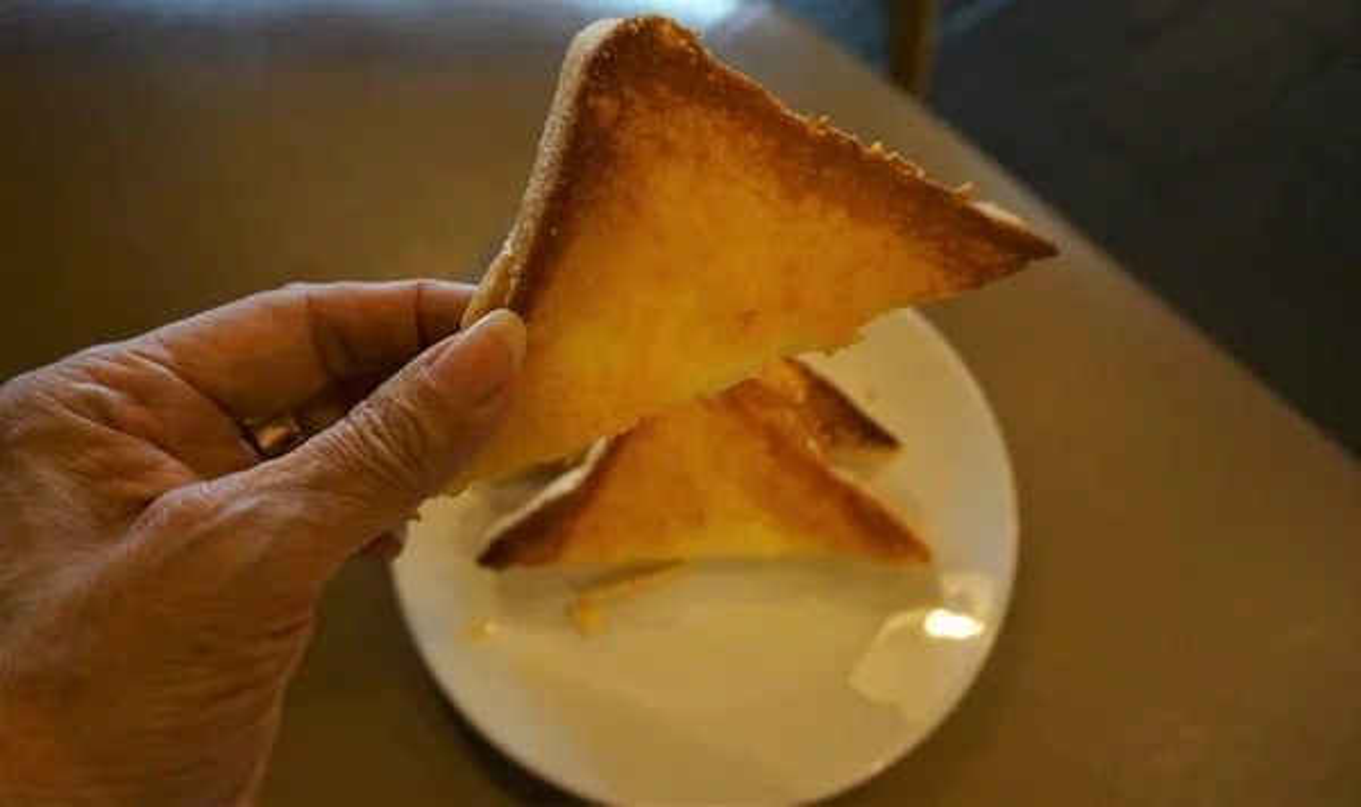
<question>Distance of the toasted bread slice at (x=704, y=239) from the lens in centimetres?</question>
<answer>approximately 37.5 cm</answer>
